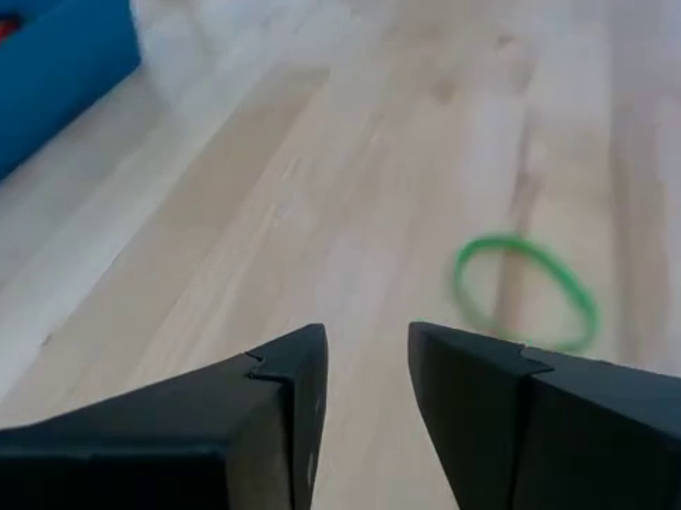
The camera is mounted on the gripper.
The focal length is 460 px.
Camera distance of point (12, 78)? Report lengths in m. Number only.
0.266
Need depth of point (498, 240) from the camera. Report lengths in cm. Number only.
22.2
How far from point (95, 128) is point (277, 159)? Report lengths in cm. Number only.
13.9
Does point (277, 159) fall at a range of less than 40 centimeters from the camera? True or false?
True.
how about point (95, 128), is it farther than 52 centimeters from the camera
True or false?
False.
